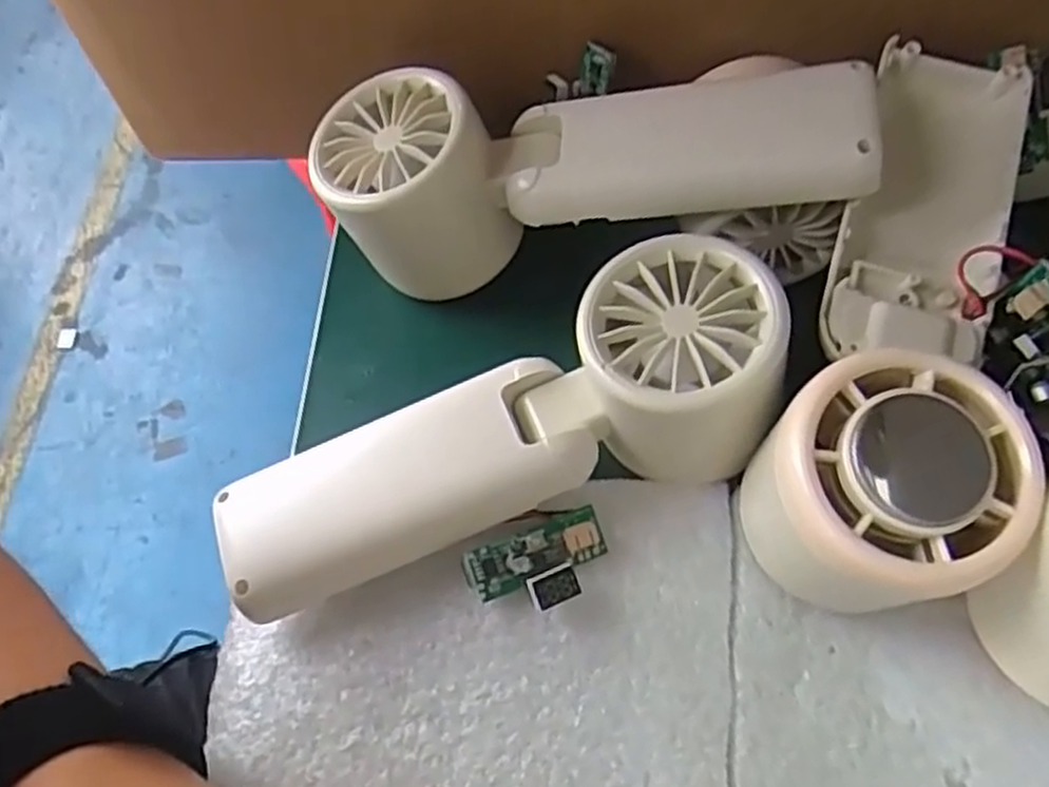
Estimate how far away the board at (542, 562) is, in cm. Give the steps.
Opposite edges: (468, 586), (600, 528)
Physical span ≈ 3.9 cm
Span in pixels = √((600 − 468)² + (586 − 528)²) = 144 px
Focal length ≈ 850 px
Depth = focal length × physical span ÷ span in pixels = 850 × 3.9 ÷ 144 = 23.0 cm
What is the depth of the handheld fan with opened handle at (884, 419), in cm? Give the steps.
Opposite edges: (1023, 53), (838, 612)
Physical span ≈ 15.9 cm
Span in pixels = √((1023 − 838)² + (612 − 53)²) = 589 px
Depth = focal length × physical span ÷ span in pixels = 850 × 15.9 ÷ 589 = 22.9 cm
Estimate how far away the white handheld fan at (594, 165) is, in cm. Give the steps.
Opposite edges: (310, 183), (881, 173)
Physical span ≈ 17.7 cm
Span in pixels = √((881 − 310)² + (183 − 173)²) = 571 px
Depth = focal length × physical span ÷ span in pixels = 850 × 17.7 ÷ 571 = 26.3 cm
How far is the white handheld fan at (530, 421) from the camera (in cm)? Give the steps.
Opposite edges: (214, 510), (789, 325)
Physical span ≈ 17.0 cm
Span in pixels = √((789 − 214)² + (510 − 325)²) = 604 px
Depth = focal length × physical span ÷ span in pixels = 850 × 17.0 ÷ 604 = 23.9 cm
